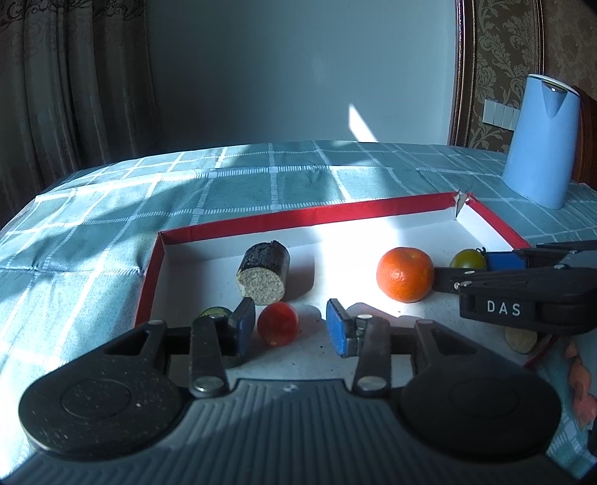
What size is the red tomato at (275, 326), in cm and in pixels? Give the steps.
True size ~ 2.5 cm
Edge pixels: (263, 339), (293, 309)
Size in pixels = sqrt((293 - 263)**2 + (339 - 309)**2) = 42 px
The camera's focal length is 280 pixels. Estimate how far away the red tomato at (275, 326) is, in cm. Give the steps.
Distance from the camera = focal length * true size / size in pixels = 280 * 2.5 / 42 = 16.7 cm
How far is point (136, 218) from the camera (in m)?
0.300
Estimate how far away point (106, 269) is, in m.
0.222
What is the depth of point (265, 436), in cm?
4.4
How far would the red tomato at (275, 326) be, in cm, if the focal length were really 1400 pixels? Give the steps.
Distance from the camera = focal length * true size / size in pixels = 1400 * 2.5 / 42 = 83.3 cm
